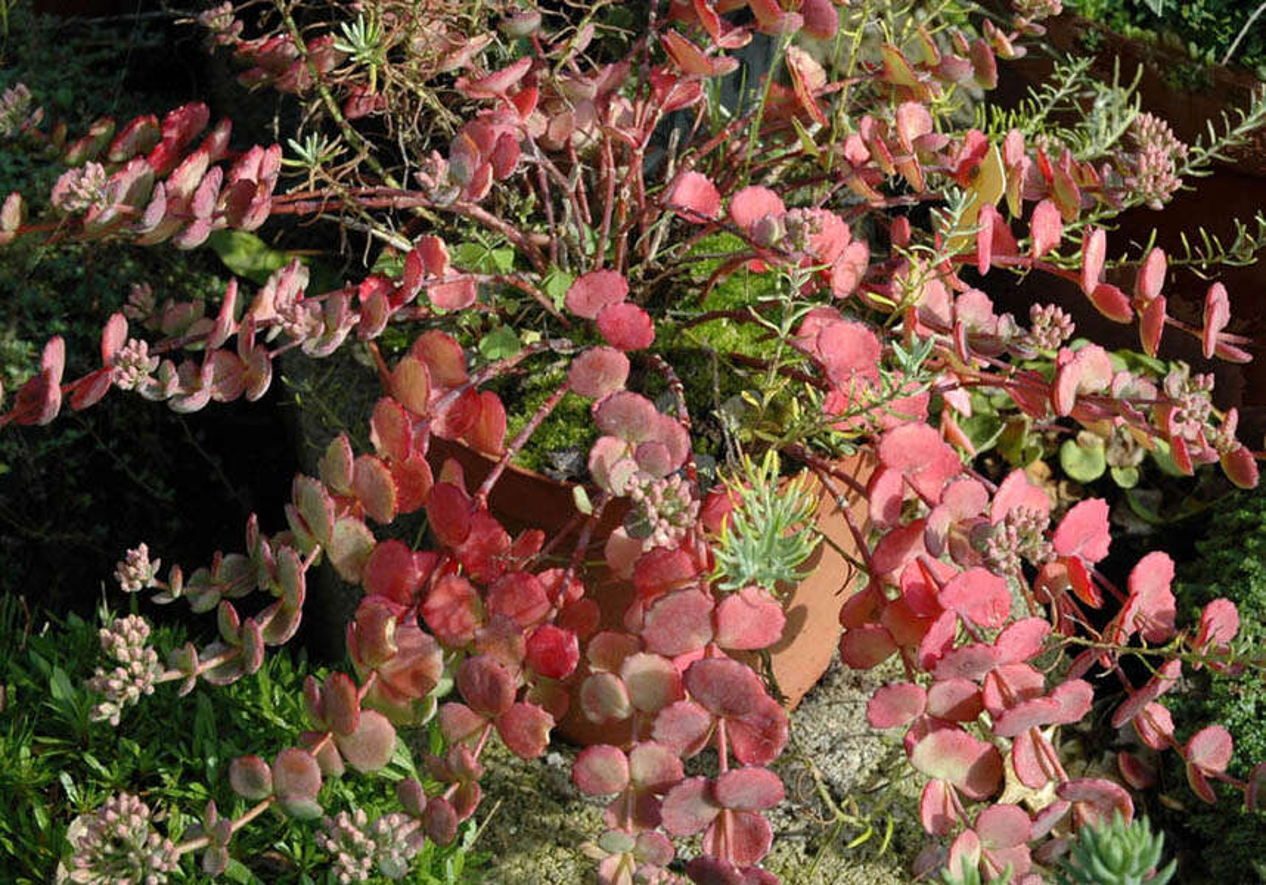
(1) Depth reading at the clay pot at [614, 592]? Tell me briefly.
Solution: Close to 636 mm.
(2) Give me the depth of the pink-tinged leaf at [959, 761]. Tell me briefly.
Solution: The pink-tinged leaf at [959, 761] sits about 518 mm away.
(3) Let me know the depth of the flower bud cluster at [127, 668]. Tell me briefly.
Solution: 546 mm or so.
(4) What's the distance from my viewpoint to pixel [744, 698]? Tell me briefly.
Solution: 497 mm or so.
